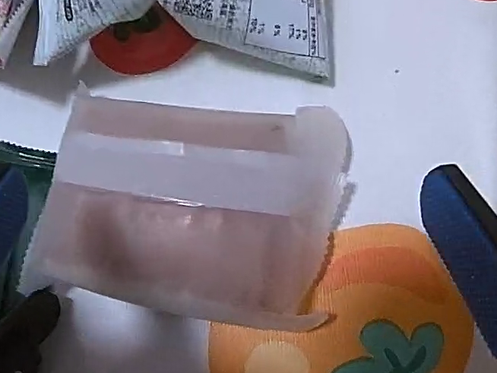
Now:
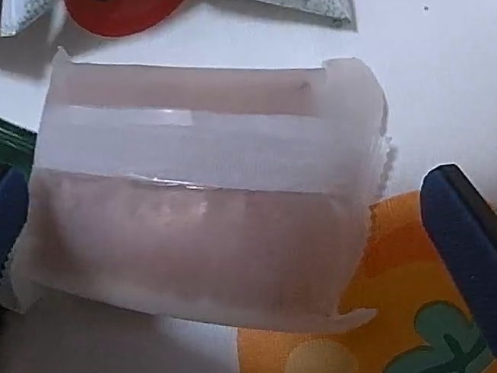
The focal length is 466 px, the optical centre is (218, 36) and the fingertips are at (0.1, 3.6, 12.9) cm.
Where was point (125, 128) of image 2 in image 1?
[130, 153]
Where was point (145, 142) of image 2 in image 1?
[145, 165]
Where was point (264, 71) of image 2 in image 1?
[247, 114]
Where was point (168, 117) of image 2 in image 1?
[165, 147]
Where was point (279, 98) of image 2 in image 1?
[256, 137]
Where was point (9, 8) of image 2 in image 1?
[43, 42]
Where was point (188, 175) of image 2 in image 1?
[178, 194]
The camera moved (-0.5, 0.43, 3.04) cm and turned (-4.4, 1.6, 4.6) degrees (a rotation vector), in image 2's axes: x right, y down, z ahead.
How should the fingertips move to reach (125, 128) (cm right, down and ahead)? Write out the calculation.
Match in image 1: (130, 153)
Lens distortion: small
With the camera's turn undone = (130, 153) rotated by (4.4, -1.6, -4.6) degrees = (126, 123)
Disparity in y = 123 − 128 = -5 px, too small to triangulate
Depth by eye ≈ 12.1 cm
Right of the camera = (x − centre x) × depth / focal length = (125 − 218) × 12.1 / 466 = -2.4 cm
Down from the camera = (y − centre y) × depth / focal length = (128 − 36) × 12.1 / 466 = 2.4 cm
From the fingertips = (right, down, depth) − fingertips = (-2.4, 2.4, 12.1) − (0.1, 3.6, 12.9) = (-2.5, -1.2, -0.8) cm
If I closed now, would that point be between the fingertips? maybe
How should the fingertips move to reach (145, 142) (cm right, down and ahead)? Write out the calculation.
Match in image 1: (145, 165)
Lens distortion: too large to triangulate
Depth by eye ≈ 11.8 cm
Right of the camera = (x − centre x) × depth / focal length = (145 − 218) × 11.8 / 466 = -1.8 cm
Down from the camera = (y − centre y) × depth / focal length = (142 − 36) × 11.8 / 466 = 2.7 cm
From the fingertips = (right, down, depth) − fingertips = (-1.8, 2.7, 11.8) − (0.1, 3.6, 12.9) = (-1.9, -0.9, -1.1) cm
If I closed now, would that point be between the fingertips? maybe
